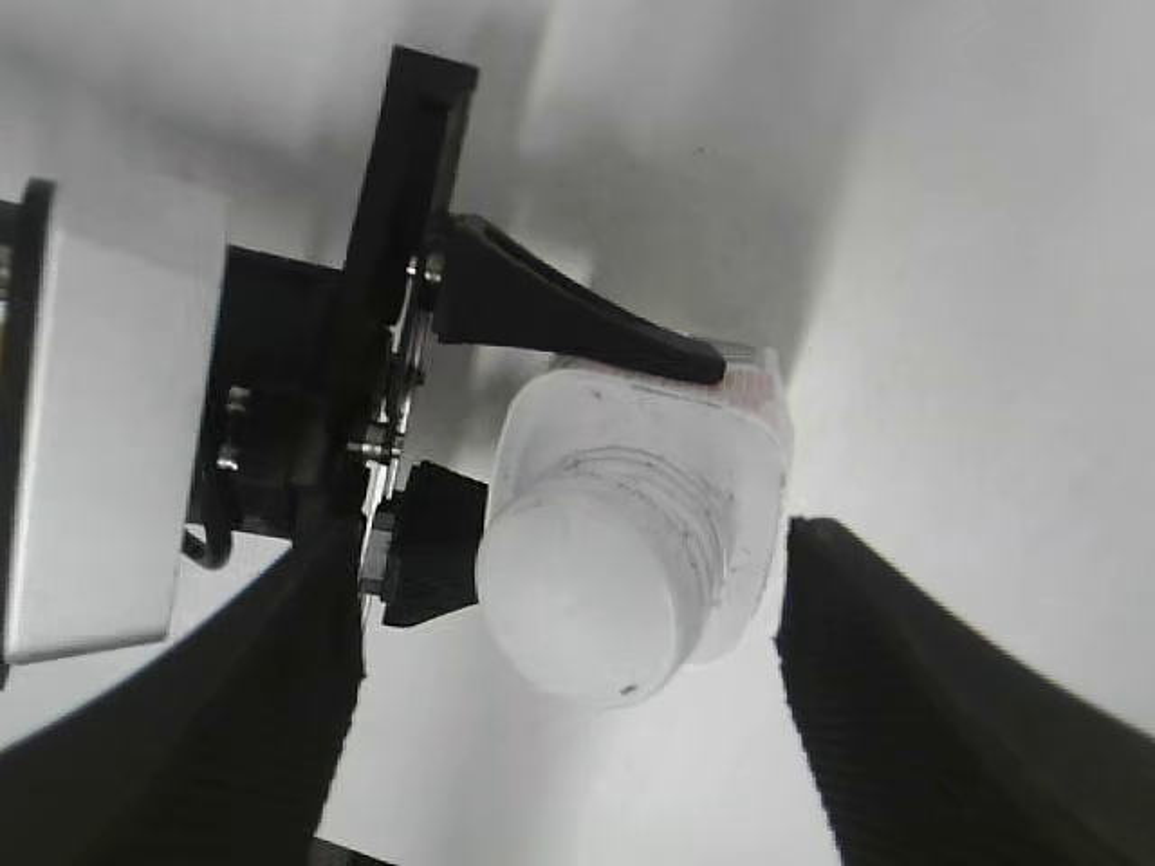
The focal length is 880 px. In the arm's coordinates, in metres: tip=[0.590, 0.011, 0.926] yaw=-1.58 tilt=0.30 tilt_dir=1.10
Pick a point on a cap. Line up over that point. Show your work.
Cap: at (589, 587)
Spot straight below the gripper: (612, 510)
Error right in the image ≈ -0.004 m
Error up in the image ≈ -0.012 m
Image right, in the arm's axes = (cos(yaw), sin(yaw)) = (cos(-1.58), sin(-1.58)) = (-0.009, -1.000)
Image up, in the arm's axes = (-sin(yaw), cos(yaw)) = (1.000, -0.009)
Move = error right * image right + error up * image up = -0.004 * (-0.009, -1.000) + (-0.012) * (1.000, -0.009) = (-0.012, 0.004) m
Goal = tip + move = (0.590, 0.011) + (-0.012, 0.004) = (0.578, 0.015) m
Length of the move = sqrt((-0.012)^2 + 0.004^2) = 0.013 m
Lined up before the move (within 0.02 m)? 0.013 < 0.02, so yes
